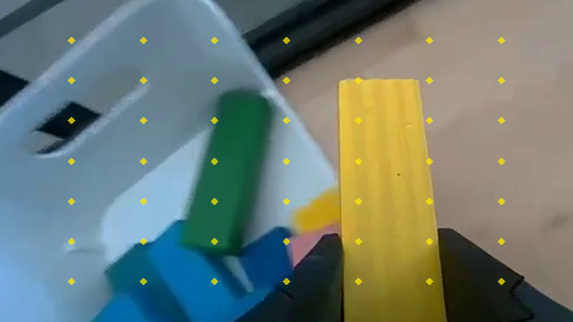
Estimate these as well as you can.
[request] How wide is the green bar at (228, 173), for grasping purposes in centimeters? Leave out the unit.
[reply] 2.7
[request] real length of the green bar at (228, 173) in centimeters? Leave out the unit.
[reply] 7.7
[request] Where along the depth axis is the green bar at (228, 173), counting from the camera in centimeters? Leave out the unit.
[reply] 18.4
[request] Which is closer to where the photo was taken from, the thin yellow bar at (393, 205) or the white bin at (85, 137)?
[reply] thin yellow bar
